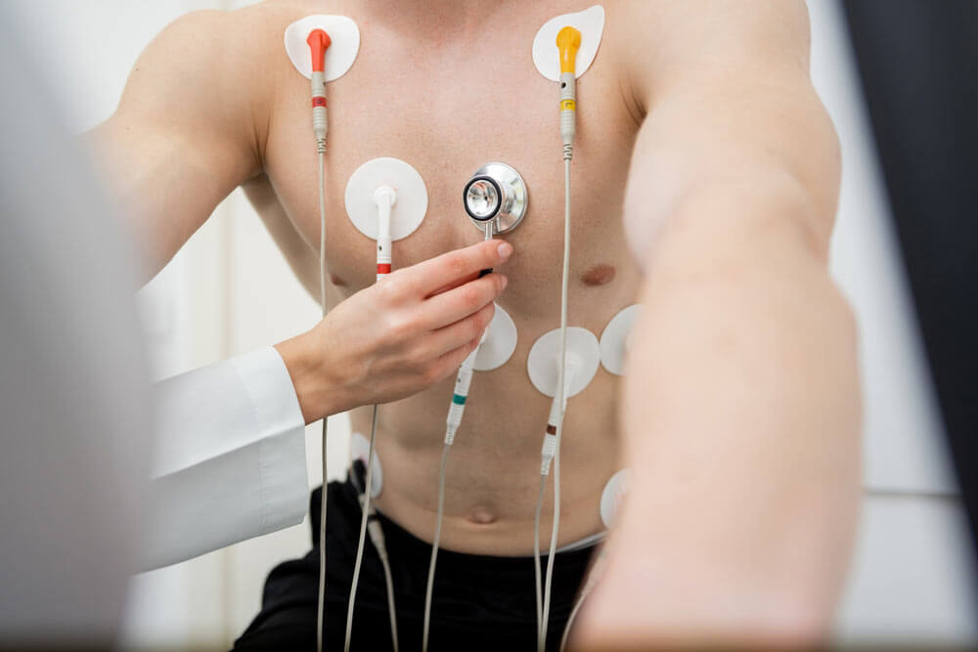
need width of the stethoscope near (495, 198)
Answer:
4.9cm.
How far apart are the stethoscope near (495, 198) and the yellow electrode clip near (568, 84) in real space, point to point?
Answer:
9.8cm.
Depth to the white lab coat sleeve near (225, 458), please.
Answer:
75.1cm.
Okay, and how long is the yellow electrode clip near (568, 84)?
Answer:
9.7cm.
